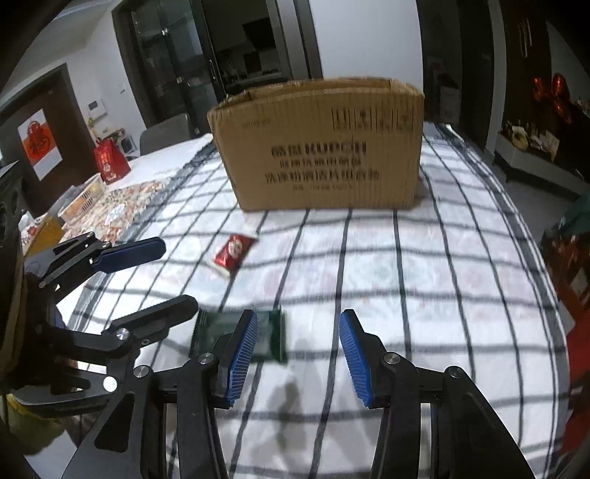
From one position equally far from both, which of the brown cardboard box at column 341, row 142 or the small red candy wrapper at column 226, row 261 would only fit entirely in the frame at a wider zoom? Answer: the brown cardboard box
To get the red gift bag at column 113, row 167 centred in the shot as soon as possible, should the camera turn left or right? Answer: left
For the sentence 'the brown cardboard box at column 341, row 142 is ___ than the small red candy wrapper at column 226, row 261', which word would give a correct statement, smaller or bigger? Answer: bigger
